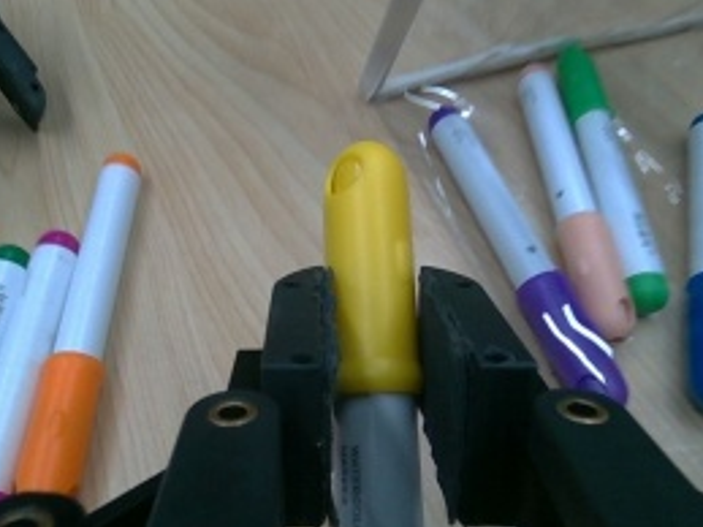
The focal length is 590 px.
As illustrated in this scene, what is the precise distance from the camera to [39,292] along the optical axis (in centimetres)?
18.1

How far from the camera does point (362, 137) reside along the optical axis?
0.827 ft

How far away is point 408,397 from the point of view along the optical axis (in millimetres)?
95

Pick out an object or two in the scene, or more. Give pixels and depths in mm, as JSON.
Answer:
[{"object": "yellow-capped marker", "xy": [373, 275], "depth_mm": 104}]

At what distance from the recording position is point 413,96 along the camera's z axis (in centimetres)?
26.9

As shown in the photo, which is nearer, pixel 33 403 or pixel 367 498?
pixel 367 498

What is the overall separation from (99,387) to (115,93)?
0.151 meters

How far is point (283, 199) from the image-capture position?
22.9 centimetres

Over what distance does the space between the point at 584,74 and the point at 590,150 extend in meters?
0.047

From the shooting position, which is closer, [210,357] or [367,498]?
[367,498]

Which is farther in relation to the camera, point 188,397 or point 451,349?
point 188,397

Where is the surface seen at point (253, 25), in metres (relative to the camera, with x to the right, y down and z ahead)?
(-0.050, -0.120, 0.299)

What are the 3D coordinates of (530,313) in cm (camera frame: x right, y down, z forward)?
(5.7, 1.6, 19.1)

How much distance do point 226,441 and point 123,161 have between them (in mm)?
180

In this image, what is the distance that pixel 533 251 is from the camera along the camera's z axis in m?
0.198

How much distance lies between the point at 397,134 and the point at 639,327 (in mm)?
120

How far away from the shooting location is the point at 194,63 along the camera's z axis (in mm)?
279

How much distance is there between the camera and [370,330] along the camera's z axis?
0.097 metres
